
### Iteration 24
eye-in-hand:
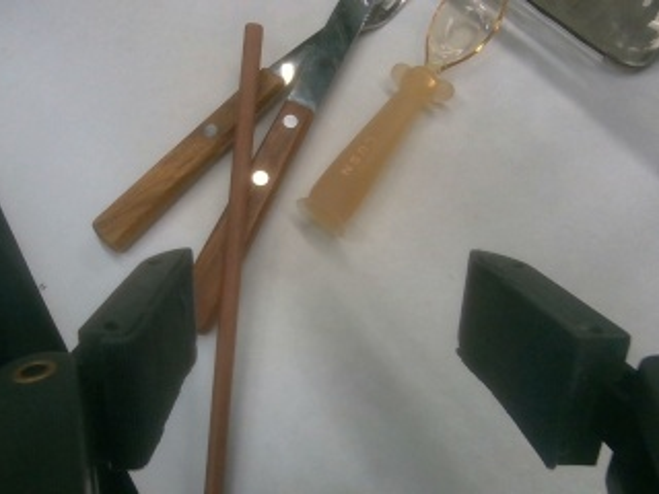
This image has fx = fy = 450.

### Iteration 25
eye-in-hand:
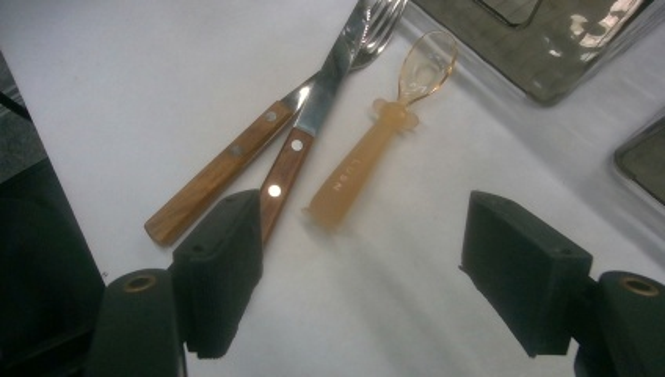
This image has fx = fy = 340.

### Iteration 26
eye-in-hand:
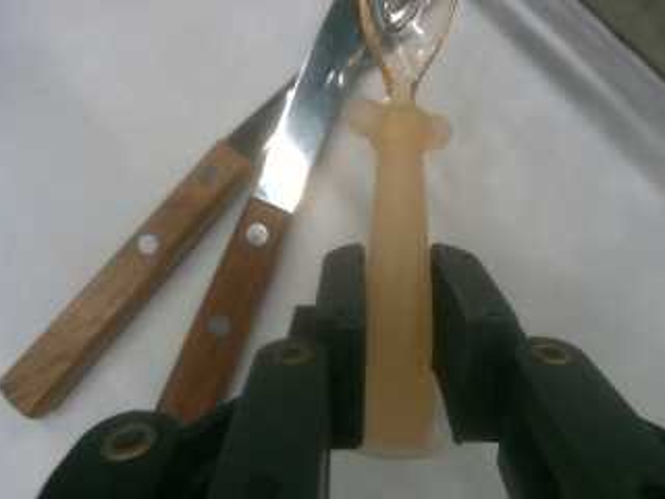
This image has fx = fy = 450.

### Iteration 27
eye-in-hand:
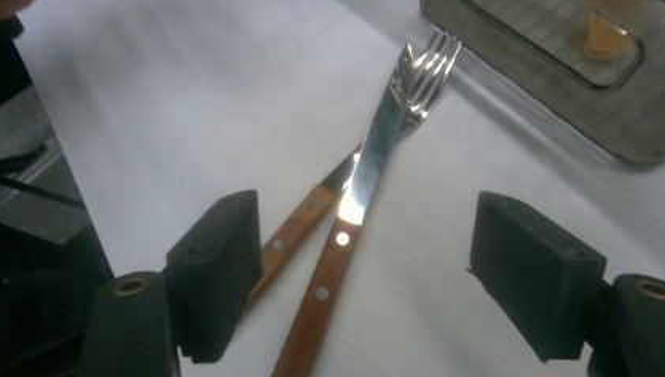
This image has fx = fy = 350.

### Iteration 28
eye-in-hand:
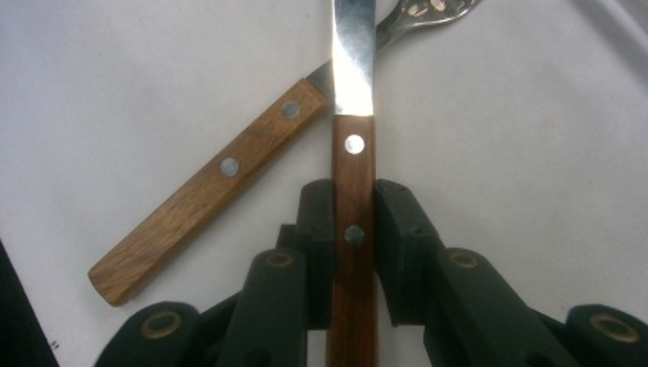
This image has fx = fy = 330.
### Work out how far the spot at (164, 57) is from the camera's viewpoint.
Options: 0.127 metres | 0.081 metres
0.127 metres

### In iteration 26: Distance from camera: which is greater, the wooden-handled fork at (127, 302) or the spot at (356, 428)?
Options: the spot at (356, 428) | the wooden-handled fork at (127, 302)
the wooden-handled fork at (127, 302)

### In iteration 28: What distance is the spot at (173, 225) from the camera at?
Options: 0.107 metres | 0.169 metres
0.107 metres

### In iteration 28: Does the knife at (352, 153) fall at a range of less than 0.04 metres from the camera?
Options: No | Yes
No

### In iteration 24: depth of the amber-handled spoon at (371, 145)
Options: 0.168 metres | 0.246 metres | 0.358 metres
0.168 metres

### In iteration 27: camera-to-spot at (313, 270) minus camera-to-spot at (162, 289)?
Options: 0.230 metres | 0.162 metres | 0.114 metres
0.114 metres

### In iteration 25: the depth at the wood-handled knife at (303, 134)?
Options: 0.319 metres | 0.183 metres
0.183 metres

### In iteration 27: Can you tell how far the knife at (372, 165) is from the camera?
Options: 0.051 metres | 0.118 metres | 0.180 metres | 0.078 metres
0.180 metres

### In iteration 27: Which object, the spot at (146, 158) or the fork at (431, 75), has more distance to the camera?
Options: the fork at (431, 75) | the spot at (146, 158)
the spot at (146, 158)

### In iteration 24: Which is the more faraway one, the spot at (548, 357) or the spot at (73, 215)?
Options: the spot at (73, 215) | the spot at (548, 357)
the spot at (73, 215)

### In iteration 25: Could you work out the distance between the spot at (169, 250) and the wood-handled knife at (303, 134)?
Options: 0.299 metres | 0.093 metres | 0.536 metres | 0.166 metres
0.093 metres

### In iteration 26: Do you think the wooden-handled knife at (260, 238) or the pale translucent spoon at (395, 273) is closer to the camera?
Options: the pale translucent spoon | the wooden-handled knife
the pale translucent spoon

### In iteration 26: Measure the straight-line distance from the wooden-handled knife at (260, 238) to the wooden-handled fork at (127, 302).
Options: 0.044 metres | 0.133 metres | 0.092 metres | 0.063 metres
0.044 metres

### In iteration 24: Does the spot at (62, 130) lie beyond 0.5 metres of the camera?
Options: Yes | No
No

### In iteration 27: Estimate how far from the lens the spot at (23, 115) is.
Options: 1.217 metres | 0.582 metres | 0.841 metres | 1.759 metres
1.217 metres

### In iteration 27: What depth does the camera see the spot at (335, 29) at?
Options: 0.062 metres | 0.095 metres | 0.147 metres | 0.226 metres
0.226 metres

